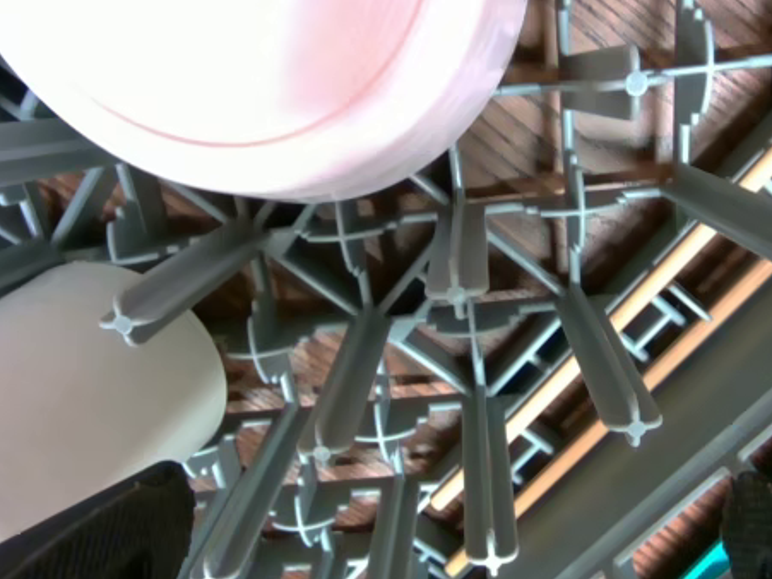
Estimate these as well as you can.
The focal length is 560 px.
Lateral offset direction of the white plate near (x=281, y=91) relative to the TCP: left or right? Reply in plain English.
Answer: Left.
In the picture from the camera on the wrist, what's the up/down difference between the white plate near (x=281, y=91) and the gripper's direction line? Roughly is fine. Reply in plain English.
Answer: Target offset 6 centimetres up.
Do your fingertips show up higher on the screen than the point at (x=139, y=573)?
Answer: Yes.
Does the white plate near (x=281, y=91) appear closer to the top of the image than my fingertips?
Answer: Yes.
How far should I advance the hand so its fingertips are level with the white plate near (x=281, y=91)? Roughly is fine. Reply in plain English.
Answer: 4 centimetres ahead.
